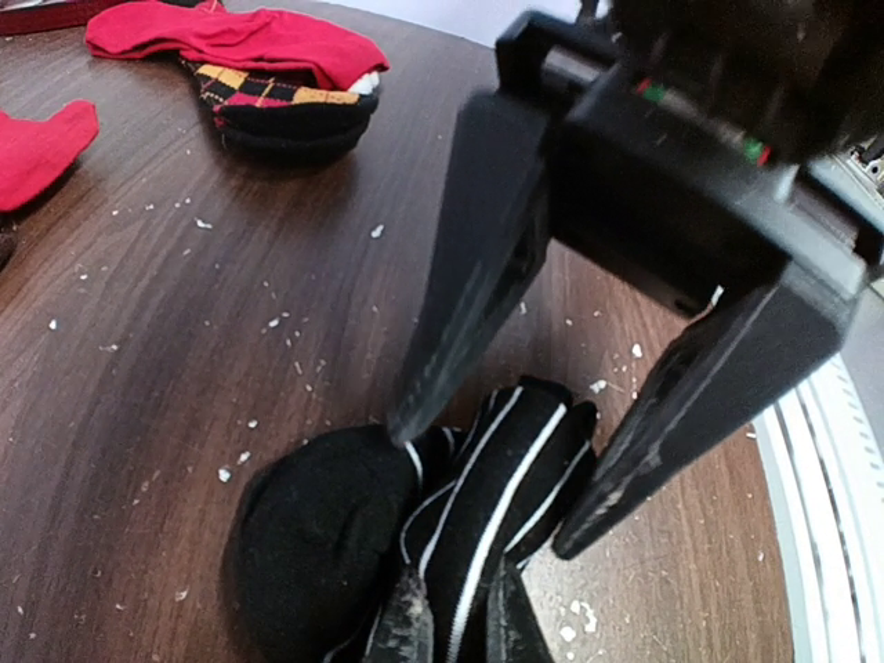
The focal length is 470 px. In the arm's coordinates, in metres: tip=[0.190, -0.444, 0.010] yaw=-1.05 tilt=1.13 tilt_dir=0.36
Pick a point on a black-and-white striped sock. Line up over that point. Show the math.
Black-and-white striped sock: pixel (332, 537)
Going straight down, the gripper lands at: (458, 581)
Offset right in the picture ≈ -0.028 m
Offset up in the picture ≈ 0.007 m
Picture right, in the arm's axes = (cos(yaw), sin(yaw)) = (cos(-1.05), sin(-1.05)) = (0.498, -0.867)
Picture up, in the arm's axes = (-sin(yaw), cos(yaw)) = (0.867, 0.498)
Move = offset right · picture right + offset up · picture up = -0.028 · (0.498, -0.867) + 0.007 · (0.867, 0.498) = (-0.008, 0.028) m
Target = tip + move = (0.190, -0.444) + (-0.008, 0.028) = (0.182, -0.416) m
Distance to move = √((-0.008)² + 0.028²) = 0.029 m
Lined up to begin with (within 0.02 m)? 0.029 ≥ 0.02, so no
